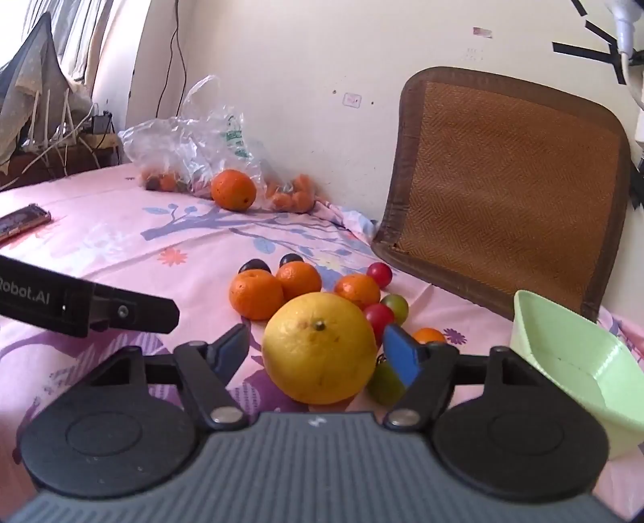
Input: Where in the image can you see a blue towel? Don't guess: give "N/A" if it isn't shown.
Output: N/A
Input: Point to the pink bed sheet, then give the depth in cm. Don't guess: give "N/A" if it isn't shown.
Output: 121,241, 28.0 centimeters
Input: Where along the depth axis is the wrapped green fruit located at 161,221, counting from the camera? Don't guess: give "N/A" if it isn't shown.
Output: N/A
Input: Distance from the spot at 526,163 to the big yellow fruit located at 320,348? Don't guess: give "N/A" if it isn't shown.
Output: ~40.1 centimeters
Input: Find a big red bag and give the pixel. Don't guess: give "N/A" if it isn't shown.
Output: N/A
